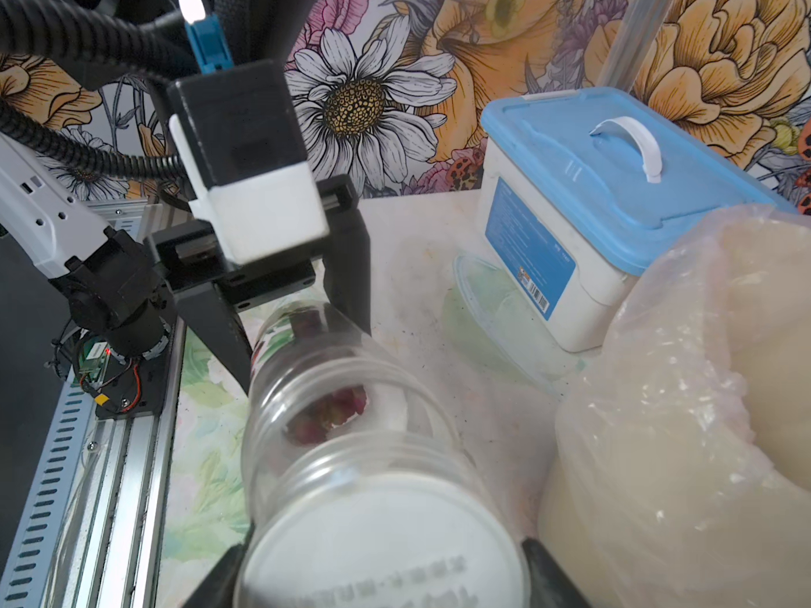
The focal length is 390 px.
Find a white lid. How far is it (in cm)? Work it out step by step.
Location: (383, 578)
Endpoints: (241, 571), (525, 571)
Size in pixels = 525 - 241 = 284 px
True size ~ 5.5 cm
Distance = focal length * true size / size in pixels = 390 * 5.5 / 284 = 7.6 cm
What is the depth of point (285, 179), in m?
0.110
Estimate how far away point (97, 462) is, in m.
0.415
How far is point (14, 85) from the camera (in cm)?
52.9
